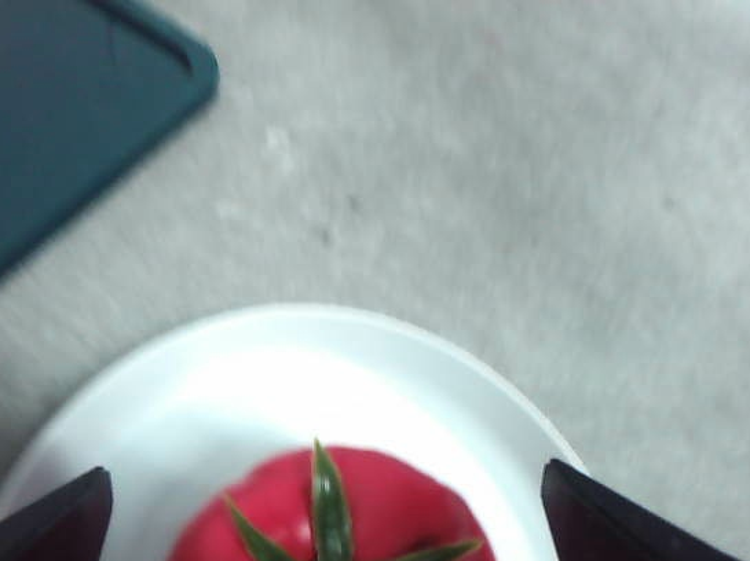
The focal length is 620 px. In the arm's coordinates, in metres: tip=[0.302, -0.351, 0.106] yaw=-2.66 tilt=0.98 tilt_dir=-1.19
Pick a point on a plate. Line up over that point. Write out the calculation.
Plate: at (238, 388)
Going straight down, the gripper lands at: (326, 500)
Gap right in the picture ~ -0.022 m
Gap up in the picture ~ 0.058 m
Picture right, in the arm's axes = (cos(yaw), sin(yaw)) = (cos(-2.66), sin(-2.66)) = (-0.886, -0.463)
Picture up, in the arm's axes = (-sin(yaw), cos(yaw)) = (0.463, -0.886)
Move = gap right * picture right + gap up * picture up = -0.022 * (-0.886, -0.463) + 0.058 * (0.463, -0.886) = (0.046, -0.041) m
Goal = tip + move = (0.302, -0.351) + (0.046, -0.041) = (0.348, -0.392) m
Length of the move = sqrt(0.046**2 + (-0.041)**2) = 0.062 m
Lined up before moving (within 0.02 m)? 0.062 >= 0.02, so no
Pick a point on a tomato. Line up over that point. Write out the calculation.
Tomato: at (361, 560)
Going straight down, the gripper lands at: (326, 500)
Gap right in the picture ~ 0.007 m
Gap up in the picture ~ -0.012 m
Picture right, in the arm's axes = (cos(yaw), sin(yaw)) = (cos(-2.66), sin(-2.66)) = (-0.886, -0.463)
Picture up, in the arm's axes = (-sin(yaw), cos(yaw)) = (0.463, -0.886)
Move = gap right * picture right + gap up * picture up = 0.007 * (-0.886, -0.463) + (-0.012) * (0.463, -0.886) = (-0.012, 0.007) m
Goal = tip + move = (0.302, -0.351) + (-0.012, 0.007) = (0.290, -0.344) m
Length of the move = sqrt((-0.012)**2 + 0.007**2) = 0.014 m
Lined up before moving (within 0.02 m)? 0.014 < 0.02, so yes
